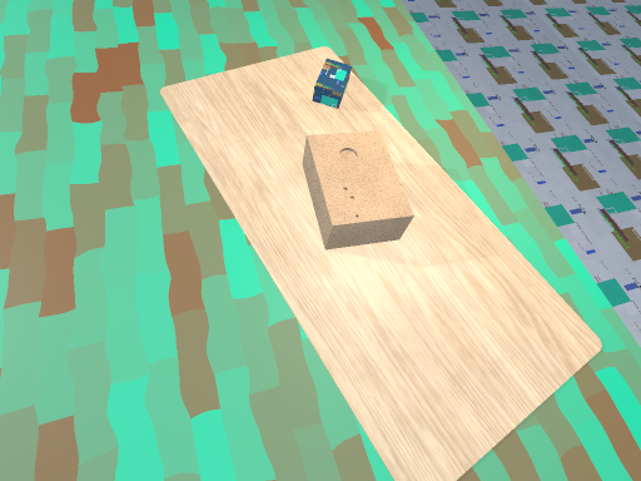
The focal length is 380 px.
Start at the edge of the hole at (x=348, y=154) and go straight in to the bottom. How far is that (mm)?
5 mm
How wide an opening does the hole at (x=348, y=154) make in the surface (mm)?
25 mm
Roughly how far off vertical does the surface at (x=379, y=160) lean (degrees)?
90 degrees
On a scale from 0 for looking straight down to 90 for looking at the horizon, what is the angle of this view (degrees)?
32 degrees
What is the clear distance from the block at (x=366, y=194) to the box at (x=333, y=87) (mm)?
117 mm
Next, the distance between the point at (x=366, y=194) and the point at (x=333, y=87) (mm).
249 mm
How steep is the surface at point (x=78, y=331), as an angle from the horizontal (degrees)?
0 degrees
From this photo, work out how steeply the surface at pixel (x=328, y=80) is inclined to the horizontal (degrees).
0 degrees
